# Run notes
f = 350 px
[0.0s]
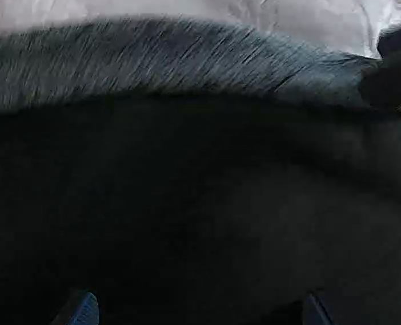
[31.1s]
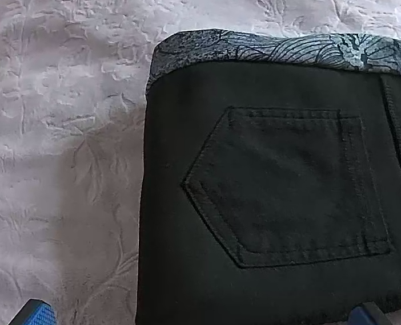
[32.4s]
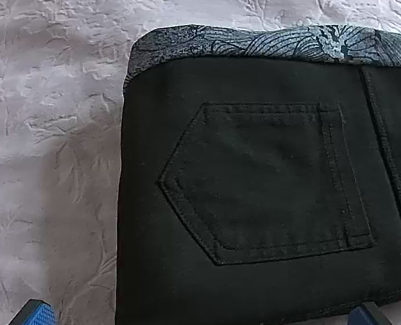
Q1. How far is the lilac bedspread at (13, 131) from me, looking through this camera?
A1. 272mm

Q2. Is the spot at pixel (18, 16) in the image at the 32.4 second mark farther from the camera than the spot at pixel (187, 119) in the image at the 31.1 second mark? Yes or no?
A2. yes

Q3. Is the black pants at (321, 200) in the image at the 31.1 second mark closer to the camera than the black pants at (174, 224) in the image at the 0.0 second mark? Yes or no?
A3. no

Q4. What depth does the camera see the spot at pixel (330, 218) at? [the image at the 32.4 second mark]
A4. 188mm

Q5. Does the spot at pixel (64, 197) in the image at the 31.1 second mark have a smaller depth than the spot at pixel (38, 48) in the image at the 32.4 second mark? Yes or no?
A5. yes

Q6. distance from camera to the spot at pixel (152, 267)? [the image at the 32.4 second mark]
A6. 194mm

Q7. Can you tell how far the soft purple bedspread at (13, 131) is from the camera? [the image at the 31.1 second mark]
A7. 277mm

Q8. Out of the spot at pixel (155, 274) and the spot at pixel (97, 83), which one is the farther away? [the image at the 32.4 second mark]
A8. the spot at pixel (97, 83)

